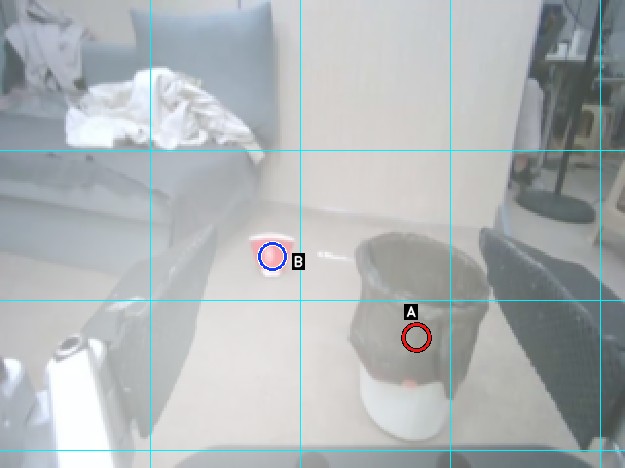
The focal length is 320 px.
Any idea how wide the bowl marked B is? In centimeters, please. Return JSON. {"result_cm": 12.3}
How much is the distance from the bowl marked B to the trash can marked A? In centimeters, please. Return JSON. {"result_cm": 60.2}
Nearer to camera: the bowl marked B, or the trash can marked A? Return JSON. {"result": "trash can"}
